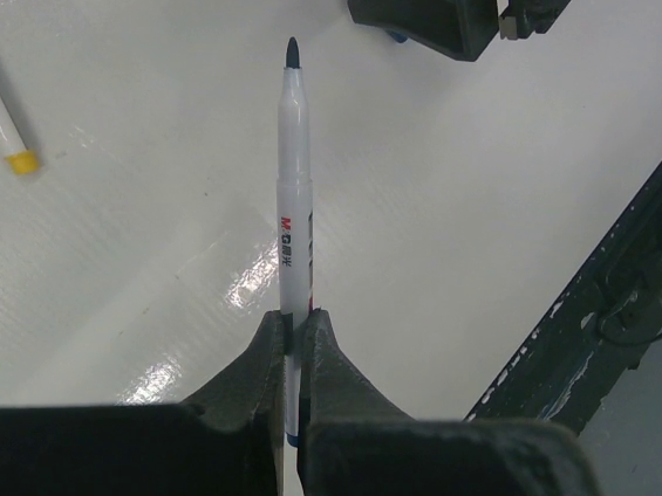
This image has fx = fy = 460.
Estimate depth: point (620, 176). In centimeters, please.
36.9 centimeters.

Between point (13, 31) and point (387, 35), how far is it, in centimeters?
17.3 centimeters.

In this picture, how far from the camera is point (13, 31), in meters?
0.169 meters.

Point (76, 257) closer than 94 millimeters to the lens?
Nope.

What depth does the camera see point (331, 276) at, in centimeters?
25.1 centimeters.

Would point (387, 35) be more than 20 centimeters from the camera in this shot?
Yep.

